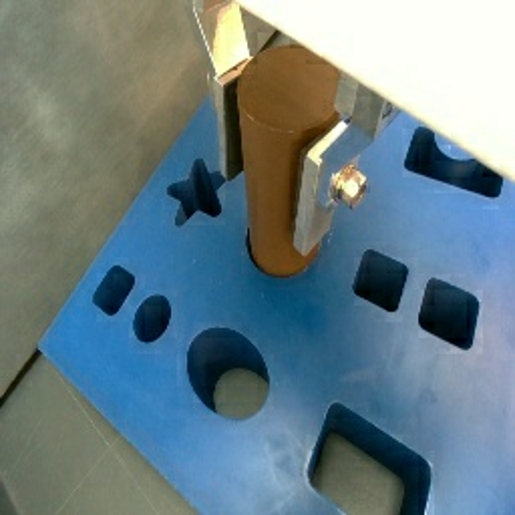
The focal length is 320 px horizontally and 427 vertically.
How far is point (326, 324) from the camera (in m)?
0.157
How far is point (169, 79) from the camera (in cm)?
29.2
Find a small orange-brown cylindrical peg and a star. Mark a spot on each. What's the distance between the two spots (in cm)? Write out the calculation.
Small orange-brown cylindrical peg: pixel (286, 95), depth ≈ 12.8 cm
Star: pixel (196, 194), depth ≈ 23.1 cm
Offset in the image plane ≈ 5.7 cm
Depth offset = 23.1 - 12.8 = 10.3 cm
Total distance = sqrt(offset in the image plane^2 + depth offset^2) = sqrt(5.7^2 + 10.3^2) = 11.8 cm
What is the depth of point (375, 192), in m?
0.185
